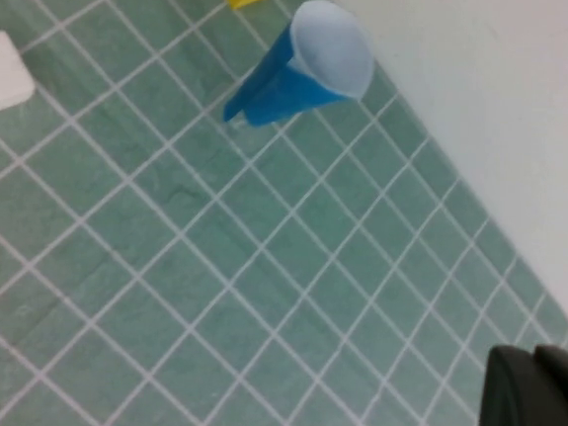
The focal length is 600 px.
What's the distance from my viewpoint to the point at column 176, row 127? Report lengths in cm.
42.9 centimetres
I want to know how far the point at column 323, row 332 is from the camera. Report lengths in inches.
18.2 inches
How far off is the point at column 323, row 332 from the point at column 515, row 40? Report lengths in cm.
27.5 centimetres
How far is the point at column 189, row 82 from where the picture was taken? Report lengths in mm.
441 millimetres
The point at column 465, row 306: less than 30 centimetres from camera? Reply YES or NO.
NO
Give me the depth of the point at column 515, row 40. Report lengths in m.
0.475 metres
